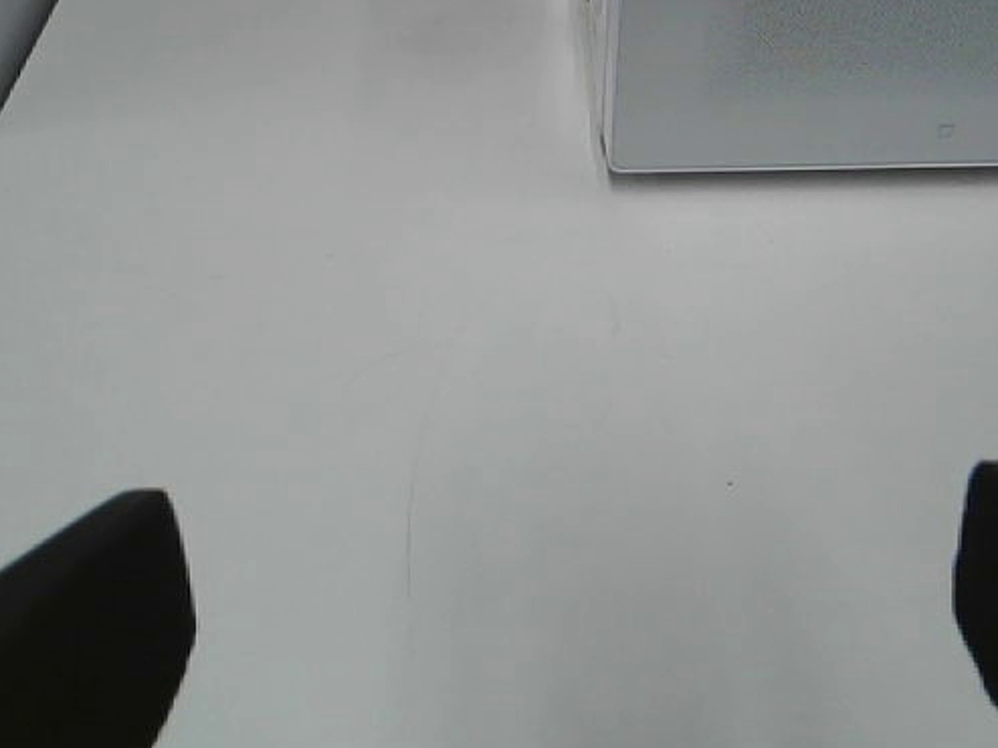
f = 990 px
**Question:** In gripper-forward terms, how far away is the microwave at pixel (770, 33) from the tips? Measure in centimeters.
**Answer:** The remaining forward travel before the fingers are even with the microwave at pixel (770, 33) is 38.8 cm.

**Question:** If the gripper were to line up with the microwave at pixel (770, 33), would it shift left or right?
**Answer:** In this image, the microwave at pixel (770, 33) sits on the gripper's right.

